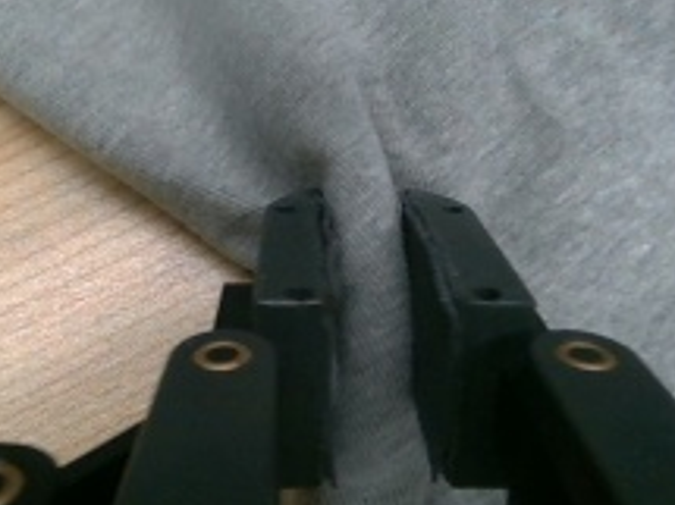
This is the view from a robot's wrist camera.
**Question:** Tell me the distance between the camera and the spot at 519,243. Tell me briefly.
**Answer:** 10.8 cm.

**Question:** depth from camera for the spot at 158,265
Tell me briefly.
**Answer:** About 11.3 cm.

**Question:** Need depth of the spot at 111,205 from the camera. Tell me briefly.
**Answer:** Approximately 11.4 cm.

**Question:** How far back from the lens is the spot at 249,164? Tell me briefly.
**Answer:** Roughly 10.0 cm from the viewpoint.

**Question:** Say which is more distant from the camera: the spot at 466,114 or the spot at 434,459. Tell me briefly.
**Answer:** The spot at 466,114 is further.

